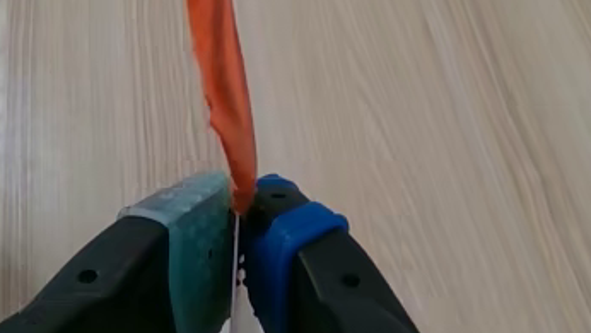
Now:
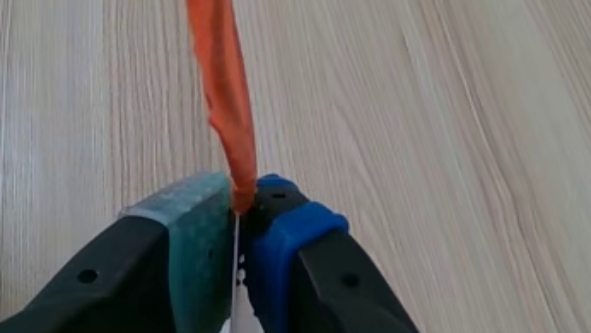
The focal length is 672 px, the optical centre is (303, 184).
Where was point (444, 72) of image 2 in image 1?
[468, 56]
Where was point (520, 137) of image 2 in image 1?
[547, 119]
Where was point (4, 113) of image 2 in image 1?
[30, 111]
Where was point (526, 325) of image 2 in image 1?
[559, 309]
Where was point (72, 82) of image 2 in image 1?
[96, 79]
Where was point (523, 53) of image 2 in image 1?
[548, 34]
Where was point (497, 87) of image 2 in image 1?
[523, 70]
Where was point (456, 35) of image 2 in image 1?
[480, 18]
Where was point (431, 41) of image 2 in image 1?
[454, 25]
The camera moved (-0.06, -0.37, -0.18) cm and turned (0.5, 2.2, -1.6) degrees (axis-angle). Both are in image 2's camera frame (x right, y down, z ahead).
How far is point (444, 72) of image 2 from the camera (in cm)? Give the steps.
Match in image 1: (468, 56)
Lens distortion: small
Without the rotation = (468, 56) rotated by (-0.5, -2.2, 1.6) degrees = (444, 67)
Shift in y = 67 − 72 = -5 px, too small to triangulate
Depth ≈ 49.4 cm
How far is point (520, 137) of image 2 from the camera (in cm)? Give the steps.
Match in image 1: (547, 119)
Lens distortion: small
Without the rotation = (547, 119) rotated by (-0.5, -2.2, 1.6) degrees = (520, 132)
Shift in y = 132 − 137 = -5 px, too small to triangulate
Depth ≈ 47.1 cm
